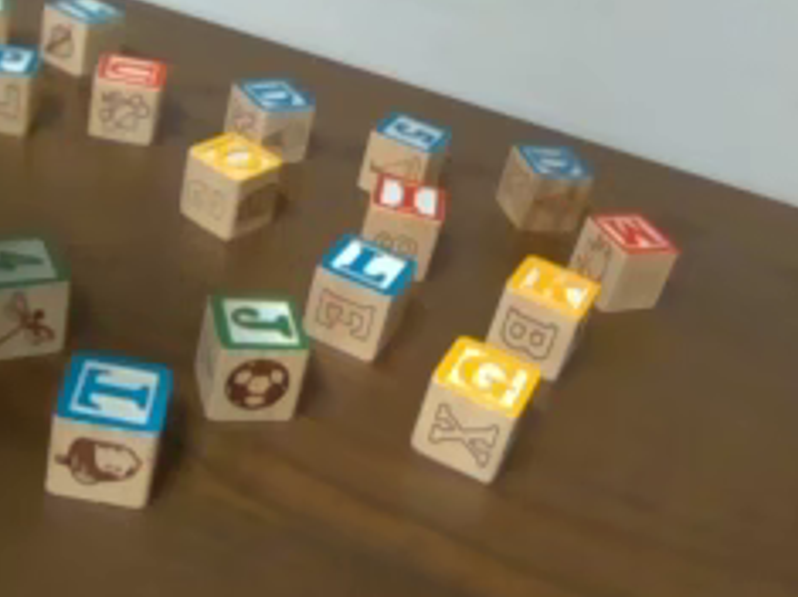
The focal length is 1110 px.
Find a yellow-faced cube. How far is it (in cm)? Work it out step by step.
Position in the image: (480, 388)
Endpoints: (448, 467), (497, 351)
Span in pixels = √((497 − 448)² + (467 − 351)²) = 126 px
Actual span ≈ 4.2 cm
Depth = focal length × actual span / span in pixels = 1110 × 4.2 / 126 = 37.0 cm
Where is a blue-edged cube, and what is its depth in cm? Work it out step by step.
Position in the image: (110, 405)
Endpoints: (93, 498), (121, 359)
Span in pixels = √((121 − 93)² + (498 − 359)²) = 142 px
Actual span ≈ 4.1 cm
Depth = focal length × actual span / span in pixels = 1110 × 4.1 / 142 = 32.0 cm
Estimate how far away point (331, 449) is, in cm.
36.5
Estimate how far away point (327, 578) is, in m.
0.318
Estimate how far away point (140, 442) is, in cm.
31.2
